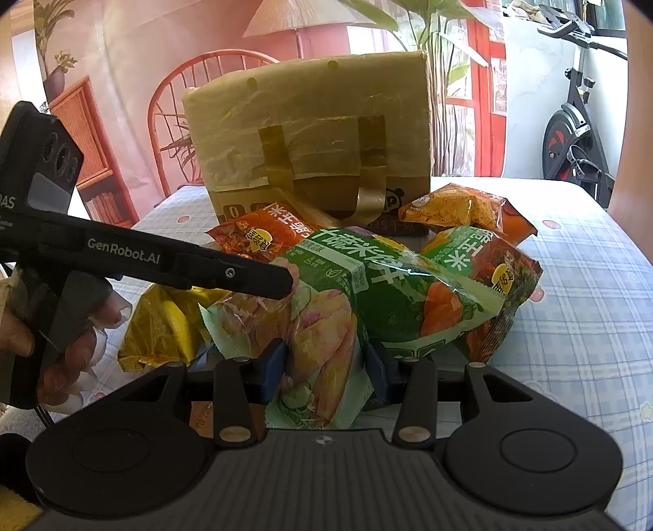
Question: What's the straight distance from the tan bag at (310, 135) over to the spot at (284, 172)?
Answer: roughly 54 millimeters

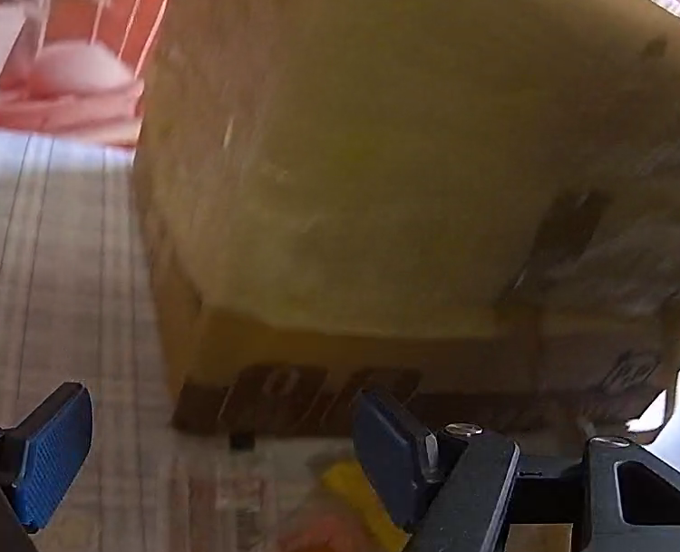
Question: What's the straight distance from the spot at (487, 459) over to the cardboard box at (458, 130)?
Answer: roughly 115 millimeters

